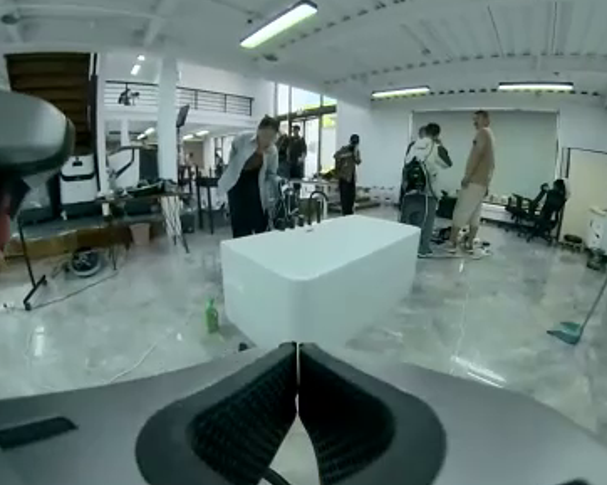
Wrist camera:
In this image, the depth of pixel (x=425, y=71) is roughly 351 cm.
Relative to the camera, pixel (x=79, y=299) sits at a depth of 173 cm.
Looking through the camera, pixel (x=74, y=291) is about 183 cm away.
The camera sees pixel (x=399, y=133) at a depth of 514 cm.
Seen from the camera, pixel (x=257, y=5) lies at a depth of 209 cm.
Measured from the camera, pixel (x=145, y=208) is 350 cm away.
